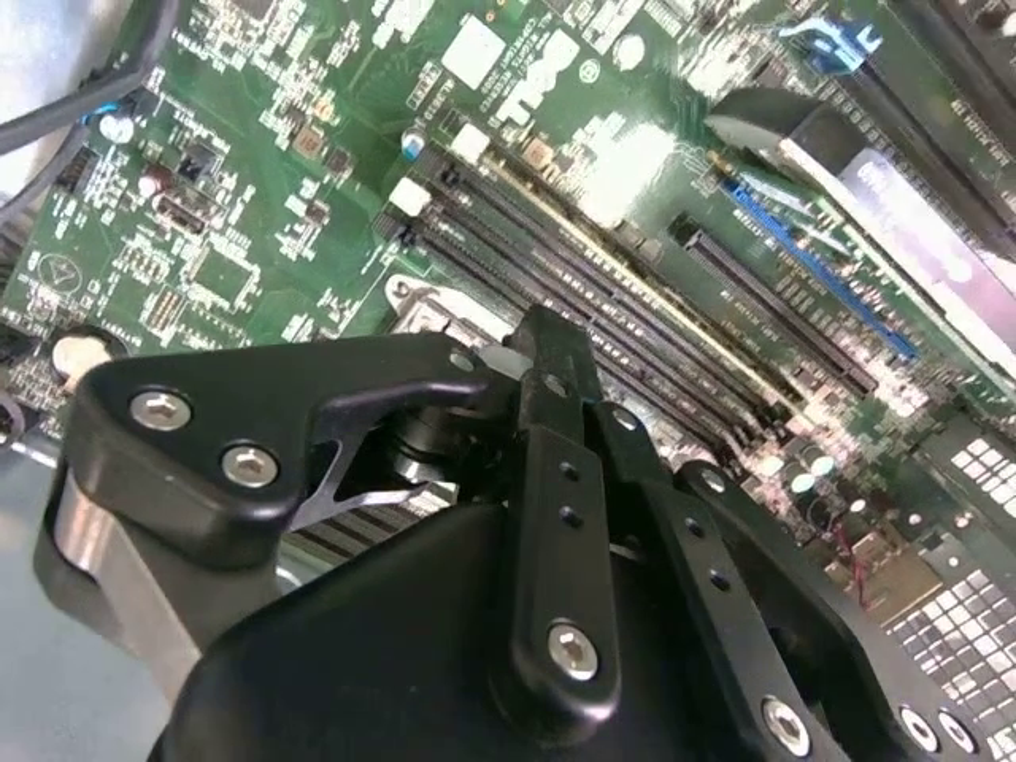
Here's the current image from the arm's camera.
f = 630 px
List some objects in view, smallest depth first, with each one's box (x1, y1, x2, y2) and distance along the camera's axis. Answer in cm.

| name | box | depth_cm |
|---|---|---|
| black cable | [0, 0, 181, 156] | 14.7 |
| black cable | [0, 124, 89, 227] | 14.9 |
| black memory slot | [891, 0, 1016, 156] | 17.4 |
| blue PCIe slot | [721, 179, 918, 360] | 18.0 |
| green circuit board | [0, 0, 1016, 484] | 18.5 |
| black memory slot | [672, 225, 878, 397] | 18.9 |
| black memory slot | [418, 149, 778, 422] | 19.0 |
| black memory slot | [838, 64, 1016, 259] | 19.3 |
| black memory slot | [375, 211, 737, 462] | 20.0 |
| perforated metal panel | [951, 437, 1016, 516] | 21.2 |

